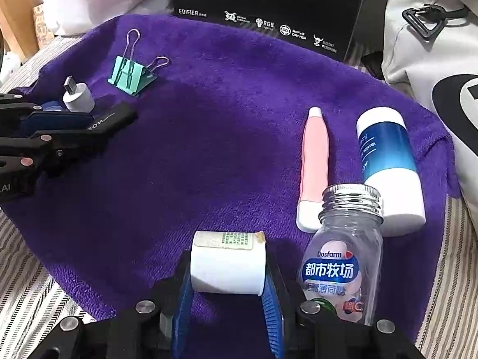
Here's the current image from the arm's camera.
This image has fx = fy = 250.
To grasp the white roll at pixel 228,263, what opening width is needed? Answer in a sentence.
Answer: Measured across, the white roll at pixel 228,263 comes to 3.0 centimeters.
